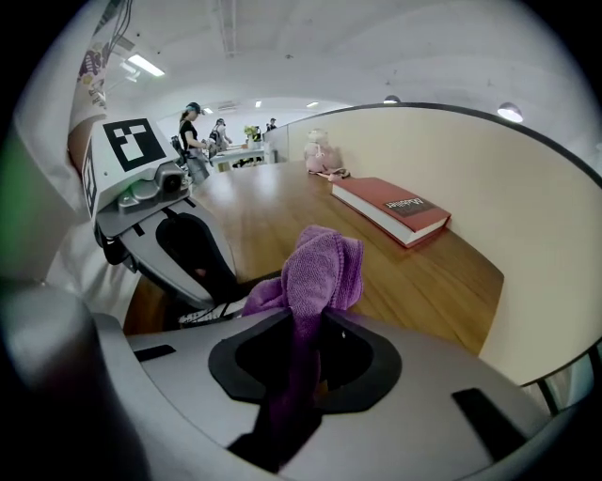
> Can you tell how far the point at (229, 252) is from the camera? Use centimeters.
14.7 cm
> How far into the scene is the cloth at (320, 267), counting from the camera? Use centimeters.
10.6 cm
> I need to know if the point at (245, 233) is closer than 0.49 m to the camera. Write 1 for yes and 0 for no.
1
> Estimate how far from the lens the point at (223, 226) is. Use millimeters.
253 mm
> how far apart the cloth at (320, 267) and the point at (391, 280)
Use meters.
0.112 m
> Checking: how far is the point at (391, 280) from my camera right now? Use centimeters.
15.8 cm
